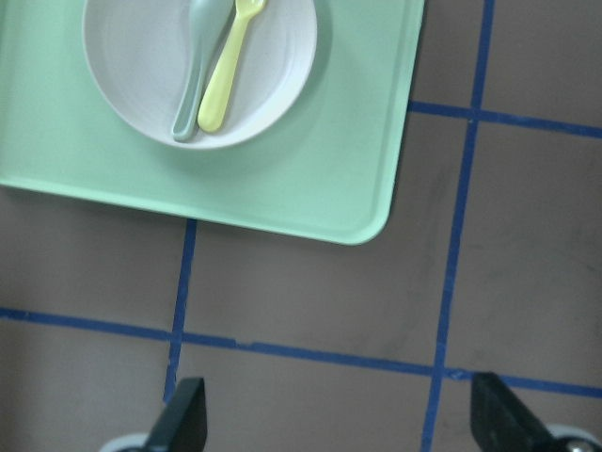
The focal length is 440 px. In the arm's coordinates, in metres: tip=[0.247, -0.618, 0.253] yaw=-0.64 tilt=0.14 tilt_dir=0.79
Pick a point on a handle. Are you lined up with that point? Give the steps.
Handle: pixel (213, 104)
Spot straight below the gripper: (313, 299)
Gap right in the image: about -0.085 m
Gap up in the image: about 0.176 m
Image right, in the arm's axes = (cos(yaw), sin(yaw)) = (cos(-0.64), sin(-0.64)) = (0.802, -0.597)
Image up, in the arm's axes = (-sin(yaw), cos(yaw)) = (0.597, 0.802)
Move = gap right * image right + gap up * image up = -0.085 * (0.802, -0.597) + 0.176 * (0.597, 0.802) = (0.037, 0.192) m
Target = tip + move = (0.247, -0.618) + (0.037, 0.192) = (0.284, -0.426) m
Distance to move = sqrt(0.037^2 + 0.192^2) = 0.196 m
Lined up (within 0.02 m)? 0.196 >= 0.02, so no
